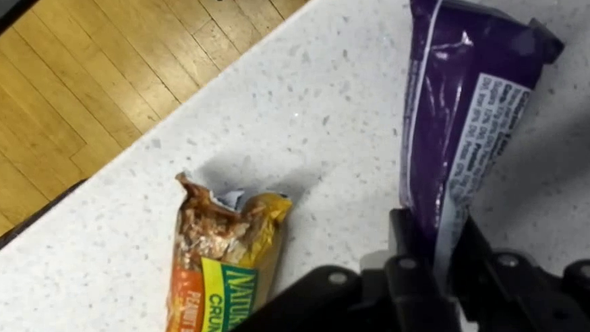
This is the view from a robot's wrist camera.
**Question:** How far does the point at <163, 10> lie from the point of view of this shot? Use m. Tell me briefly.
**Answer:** Around 1.045 m.

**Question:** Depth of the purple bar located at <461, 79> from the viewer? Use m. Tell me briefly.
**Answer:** Depth: 0.124 m.

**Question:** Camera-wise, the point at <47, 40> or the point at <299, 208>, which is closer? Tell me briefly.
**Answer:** The point at <299, 208> is nearer.

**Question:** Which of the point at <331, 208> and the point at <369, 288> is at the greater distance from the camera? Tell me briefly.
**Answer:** The point at <331, 208> is the farther one.

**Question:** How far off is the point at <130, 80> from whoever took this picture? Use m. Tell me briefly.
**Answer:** Maybe 1.098 m.

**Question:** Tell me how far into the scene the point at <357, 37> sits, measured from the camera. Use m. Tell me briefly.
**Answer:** Depth: 0.191 m.

